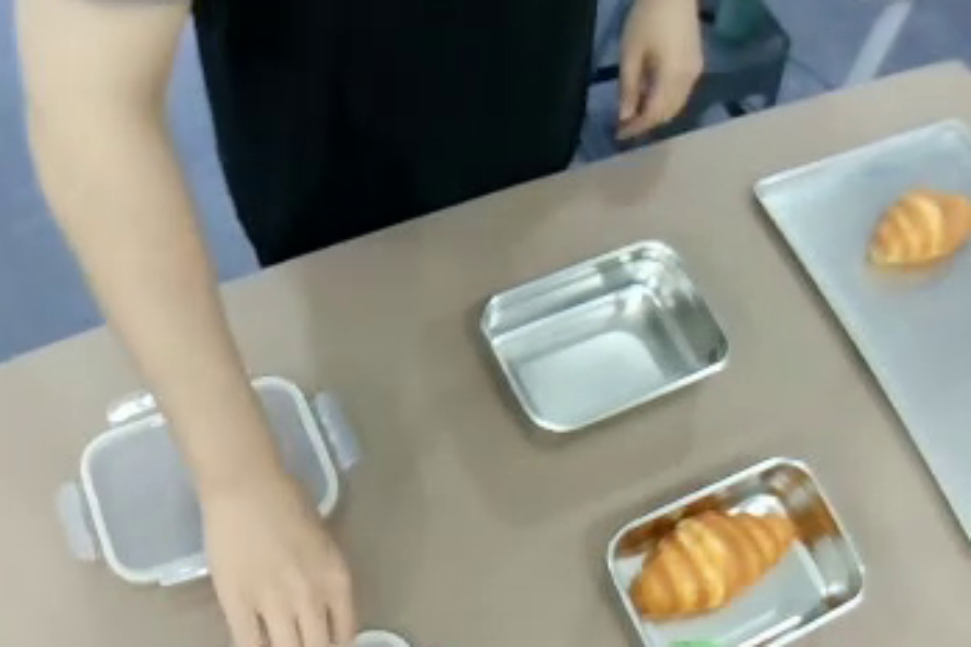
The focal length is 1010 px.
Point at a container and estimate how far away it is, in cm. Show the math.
Position in the image: (592, 341)
Endpoints: (506, 375), (699, 296)
Size in pixels = √((699 - 506)² + (375 - 296)²) = 209 px
Physical size ≈ 17.7 cm
Distance = focal length · physical size / size in pixels = 1010 · 17.7 / 209 = 85.5 cm
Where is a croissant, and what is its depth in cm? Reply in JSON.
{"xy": [712, 559], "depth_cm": 70.5}
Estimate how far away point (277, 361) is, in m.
0.824
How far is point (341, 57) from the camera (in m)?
0.723
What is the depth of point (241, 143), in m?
0.850
